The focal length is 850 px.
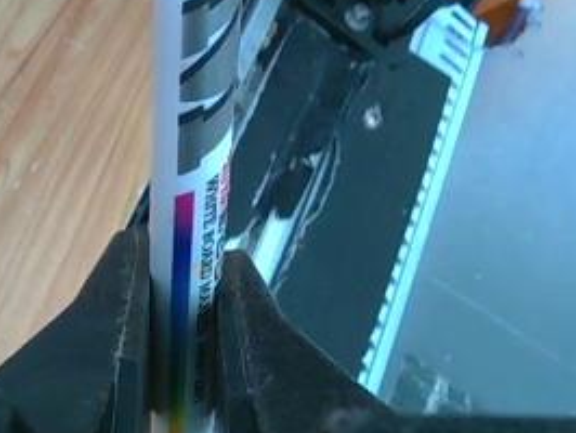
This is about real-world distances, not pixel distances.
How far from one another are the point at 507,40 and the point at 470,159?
0.09 metres

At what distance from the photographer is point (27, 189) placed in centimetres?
31.8

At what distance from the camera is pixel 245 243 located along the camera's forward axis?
36.9 centimetres

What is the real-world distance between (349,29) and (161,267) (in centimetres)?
32.1

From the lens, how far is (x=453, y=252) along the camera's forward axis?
1.426ft

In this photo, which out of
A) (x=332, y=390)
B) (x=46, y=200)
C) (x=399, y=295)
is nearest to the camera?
(x=332, y=390)

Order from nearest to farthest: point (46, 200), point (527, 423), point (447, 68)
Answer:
point (527, 423) < point (46, 200) < point (447, 68)

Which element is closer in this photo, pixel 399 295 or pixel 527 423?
pixel 527 423

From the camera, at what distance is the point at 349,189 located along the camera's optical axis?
1.326 feet

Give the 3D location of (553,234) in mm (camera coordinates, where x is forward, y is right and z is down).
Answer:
(478, 142, 9)

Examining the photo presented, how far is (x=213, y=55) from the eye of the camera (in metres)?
0.10

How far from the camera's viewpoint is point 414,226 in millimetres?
422

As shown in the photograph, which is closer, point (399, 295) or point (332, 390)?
point (332, 390)

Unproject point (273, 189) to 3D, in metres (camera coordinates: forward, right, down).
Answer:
(0.383, -0.007, -0.012)

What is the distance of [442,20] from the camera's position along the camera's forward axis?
467 millimetres

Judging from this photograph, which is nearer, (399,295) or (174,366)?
(174,366)

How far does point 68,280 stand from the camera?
32.0 cm

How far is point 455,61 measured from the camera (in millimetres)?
465

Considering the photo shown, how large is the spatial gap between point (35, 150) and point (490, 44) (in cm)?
27.6

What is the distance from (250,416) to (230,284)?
0.04 metres

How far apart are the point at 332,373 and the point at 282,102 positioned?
1.028ft

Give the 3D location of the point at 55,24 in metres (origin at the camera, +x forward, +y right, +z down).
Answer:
(0.338, -0.096, -0.079)
